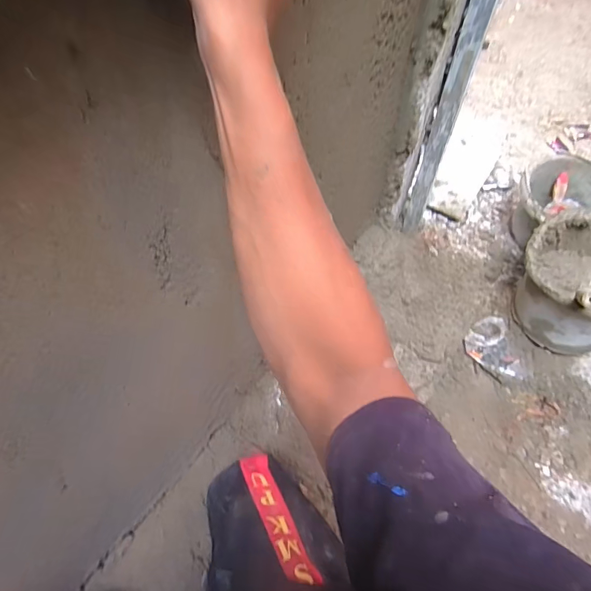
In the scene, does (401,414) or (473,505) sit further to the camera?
(401,414)

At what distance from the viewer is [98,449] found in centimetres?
49.1

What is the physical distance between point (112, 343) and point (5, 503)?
0.185m

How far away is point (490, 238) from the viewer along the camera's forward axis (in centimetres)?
108.1

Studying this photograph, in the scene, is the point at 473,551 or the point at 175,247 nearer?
the point at 473,551

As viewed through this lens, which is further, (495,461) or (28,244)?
(495,461)

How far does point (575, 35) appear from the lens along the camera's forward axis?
147.1 centimetres

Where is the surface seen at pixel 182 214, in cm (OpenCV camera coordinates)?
(-10.8, -7.8, 39.5)

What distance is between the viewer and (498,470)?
0.818 m

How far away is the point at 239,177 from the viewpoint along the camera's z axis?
26.3 centimetres

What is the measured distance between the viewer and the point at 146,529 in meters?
0.739

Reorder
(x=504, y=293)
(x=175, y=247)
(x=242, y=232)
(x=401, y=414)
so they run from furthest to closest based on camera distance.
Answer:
1. (x=504, y=293)
2. (x=175, y=247)
3. (x=242, y=232)
4. (x=401, y=414)

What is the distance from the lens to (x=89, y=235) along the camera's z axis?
1.052ft

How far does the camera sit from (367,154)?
718 mm

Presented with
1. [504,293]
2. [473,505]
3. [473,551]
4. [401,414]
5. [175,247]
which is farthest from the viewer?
[504,293]

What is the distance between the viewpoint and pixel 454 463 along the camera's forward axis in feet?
0.752

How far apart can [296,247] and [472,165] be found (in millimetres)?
1066

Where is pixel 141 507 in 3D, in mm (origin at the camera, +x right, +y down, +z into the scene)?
(-262, 359, 709)

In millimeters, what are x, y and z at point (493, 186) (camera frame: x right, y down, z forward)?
(556, -306, 1151)

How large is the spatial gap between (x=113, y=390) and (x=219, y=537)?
30.1 centimetres

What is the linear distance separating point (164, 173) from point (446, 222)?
0.894 metres

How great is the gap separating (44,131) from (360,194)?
613 millimetres

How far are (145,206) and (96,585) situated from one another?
688 mm
